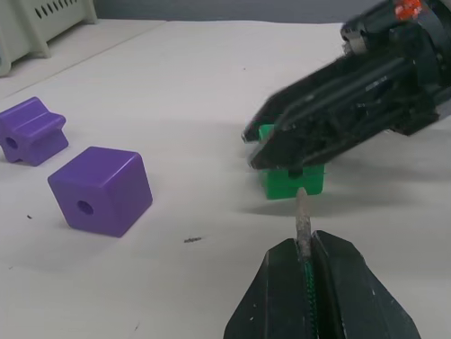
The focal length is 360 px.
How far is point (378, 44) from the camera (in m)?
0.16
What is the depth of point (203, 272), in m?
0.14
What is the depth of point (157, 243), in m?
0.16
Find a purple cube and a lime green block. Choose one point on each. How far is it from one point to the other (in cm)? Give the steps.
Purple cube: pixel (101, 189), depth ~ 14.7 cm
Lime green block: pixel (280, 186), depth ~ 17.7 cm
Offset across the image ~ 7.6 cm
Depth offset = 17.7 - 14.7 = 3.0 cm
Total distance = sqrt(offset across the image**2 + depth offset**2) = sqrt(7.6**2 + 3.0**2) = 8.2 cm
